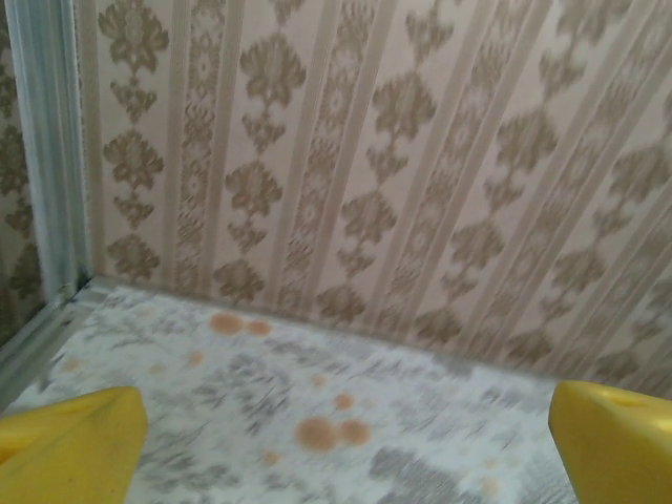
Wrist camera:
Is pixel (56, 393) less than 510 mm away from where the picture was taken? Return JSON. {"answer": true}
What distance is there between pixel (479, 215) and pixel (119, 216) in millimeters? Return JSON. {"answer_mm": 444}
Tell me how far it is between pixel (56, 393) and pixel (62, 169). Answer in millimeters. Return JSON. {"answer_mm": 241}
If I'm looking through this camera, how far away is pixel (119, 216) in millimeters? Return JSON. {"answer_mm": 509}
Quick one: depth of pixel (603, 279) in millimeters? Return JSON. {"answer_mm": 530}
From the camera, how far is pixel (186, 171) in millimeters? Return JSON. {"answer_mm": 477}
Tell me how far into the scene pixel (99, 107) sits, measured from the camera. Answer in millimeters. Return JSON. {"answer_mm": 443}
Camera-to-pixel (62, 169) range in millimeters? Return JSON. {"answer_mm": 452}
